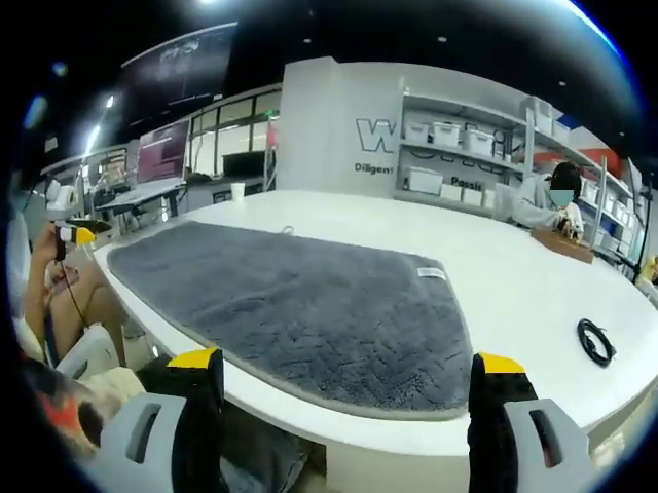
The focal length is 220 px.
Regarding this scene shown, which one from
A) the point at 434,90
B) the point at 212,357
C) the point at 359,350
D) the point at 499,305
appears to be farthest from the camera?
the point at 434,90

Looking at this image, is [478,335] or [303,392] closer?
[303,392]

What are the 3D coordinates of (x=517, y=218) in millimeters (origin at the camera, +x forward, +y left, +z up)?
(1054, -1161, 240)

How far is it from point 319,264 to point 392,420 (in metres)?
0.268

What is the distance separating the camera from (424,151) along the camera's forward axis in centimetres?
235.7

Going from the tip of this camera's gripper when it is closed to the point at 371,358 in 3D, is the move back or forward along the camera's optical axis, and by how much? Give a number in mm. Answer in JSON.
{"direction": "forward", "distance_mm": 57}

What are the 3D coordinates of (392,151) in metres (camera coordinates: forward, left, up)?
(2.483, -0.668, 1.312)

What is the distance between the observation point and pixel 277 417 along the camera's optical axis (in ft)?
0.412

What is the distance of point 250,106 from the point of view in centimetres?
315.4

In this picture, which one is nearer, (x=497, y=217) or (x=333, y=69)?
(x=497, y=217)

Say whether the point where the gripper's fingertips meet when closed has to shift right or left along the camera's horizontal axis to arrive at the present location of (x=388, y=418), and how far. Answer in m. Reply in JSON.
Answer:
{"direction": "right", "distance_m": 0.026}

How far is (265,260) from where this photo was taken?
360 millimetres

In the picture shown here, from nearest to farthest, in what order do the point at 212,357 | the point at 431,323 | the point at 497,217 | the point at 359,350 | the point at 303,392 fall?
the point at 212,357
the point at 303,392
the point at 359,350
the point at 431,323
the point at 497,217

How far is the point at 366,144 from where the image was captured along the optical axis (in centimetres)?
253.8

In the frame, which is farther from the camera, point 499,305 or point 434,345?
point 499,305

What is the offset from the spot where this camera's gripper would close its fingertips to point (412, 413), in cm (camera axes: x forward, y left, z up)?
(0.4, -4.7, -7.1)

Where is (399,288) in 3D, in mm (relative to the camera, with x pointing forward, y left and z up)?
(305, -87, -48)

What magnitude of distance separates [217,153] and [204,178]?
6.262 feet

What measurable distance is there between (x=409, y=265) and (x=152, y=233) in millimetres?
710

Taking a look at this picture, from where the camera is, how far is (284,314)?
0.237 meters

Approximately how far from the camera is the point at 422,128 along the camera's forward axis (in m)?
1.915

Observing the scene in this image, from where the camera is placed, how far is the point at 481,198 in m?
2.056

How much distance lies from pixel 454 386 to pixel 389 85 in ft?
10.236

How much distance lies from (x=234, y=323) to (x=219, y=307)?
0.125 ft

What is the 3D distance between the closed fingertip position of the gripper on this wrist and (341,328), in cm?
9.8

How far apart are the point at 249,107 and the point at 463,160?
375.7cm

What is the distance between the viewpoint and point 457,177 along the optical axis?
234.9 cm
